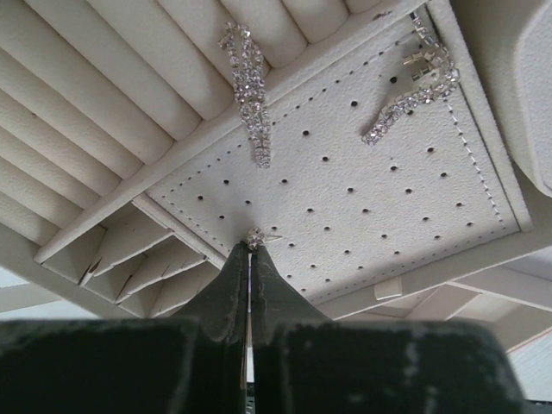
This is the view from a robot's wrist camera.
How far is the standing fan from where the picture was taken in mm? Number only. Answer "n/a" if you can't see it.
n/a
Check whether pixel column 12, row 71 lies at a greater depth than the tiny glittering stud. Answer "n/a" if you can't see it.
no
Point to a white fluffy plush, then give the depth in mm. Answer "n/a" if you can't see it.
n/a
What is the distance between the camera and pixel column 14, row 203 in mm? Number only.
139
